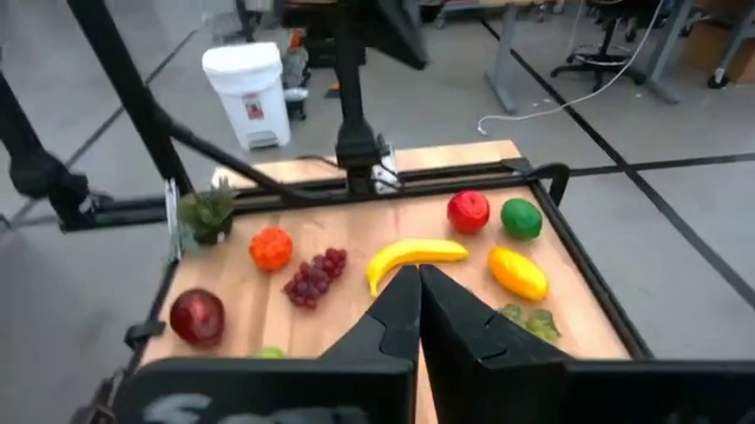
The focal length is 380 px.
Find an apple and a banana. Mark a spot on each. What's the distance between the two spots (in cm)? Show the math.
Apple: at (197, 312), depth ≈ 55.4 cm
Banana: at (409, 251), depth ≈ 67.1 cm
Offset across the image ≈ 32.9 cm
Depth offset = 67.1 − 55.4 = 11.7 cm
Straight-line distance = √(offset across the image² + depth offset²) = √(32.9² + 11.7²) = 34.9 cm
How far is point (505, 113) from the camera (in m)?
2.735
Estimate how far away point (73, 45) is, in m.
4.223
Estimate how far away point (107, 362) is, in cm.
148.3
